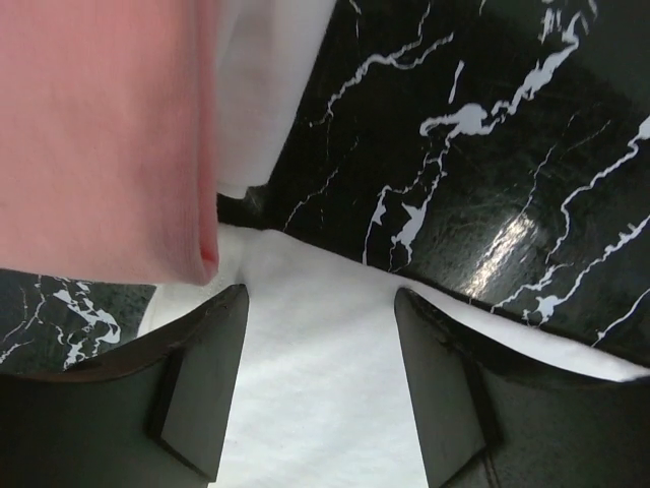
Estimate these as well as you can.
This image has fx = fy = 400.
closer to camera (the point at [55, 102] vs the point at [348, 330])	the point at [55, 102]
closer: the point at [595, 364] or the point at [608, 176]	the point at [608, 176]
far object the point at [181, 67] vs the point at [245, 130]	the point at [245, 130]
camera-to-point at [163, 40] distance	6.7 centimetres
